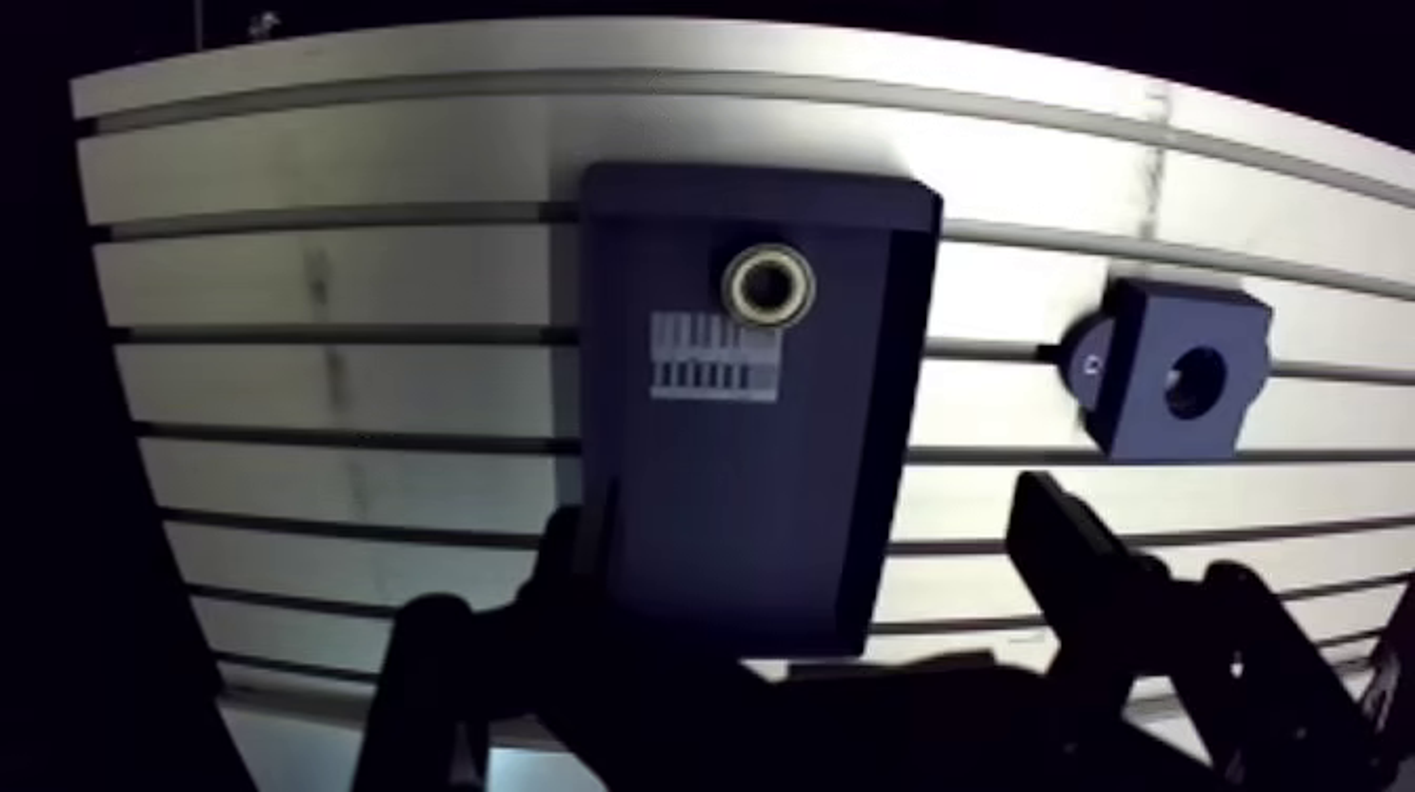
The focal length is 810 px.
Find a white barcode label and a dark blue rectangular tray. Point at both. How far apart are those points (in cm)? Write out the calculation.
White barcode label: at (716, 354), depth ≈ 31.3 cm
Dark blue rectangular tray: at (738, 506), depth ≈ 34.3 cm
Offset in the image plane ≈ 6.4 cm
Depth offset = 34.3 − 31.3 = 3.0 cm
Distance = √(offset in the image plane² + depth offset²) = √(6.4² + 3.0²) = 7.1 cm
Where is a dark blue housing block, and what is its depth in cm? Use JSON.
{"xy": [1180, 380], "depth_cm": 32.1}
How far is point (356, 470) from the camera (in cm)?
34.6
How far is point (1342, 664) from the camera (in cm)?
41.9
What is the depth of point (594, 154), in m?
0.29
